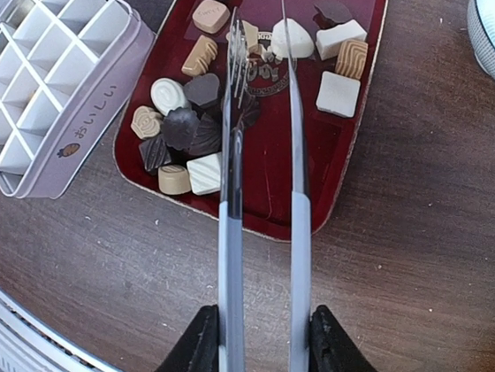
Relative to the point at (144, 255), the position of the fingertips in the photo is lower.
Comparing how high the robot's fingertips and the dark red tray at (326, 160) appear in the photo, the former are lower.
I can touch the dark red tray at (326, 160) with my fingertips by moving 4.6 cm to the right, 0.1 cm up and 13.1 cm forward.
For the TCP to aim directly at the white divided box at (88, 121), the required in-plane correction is 13.7 cm to the left and 2.9 cm up.
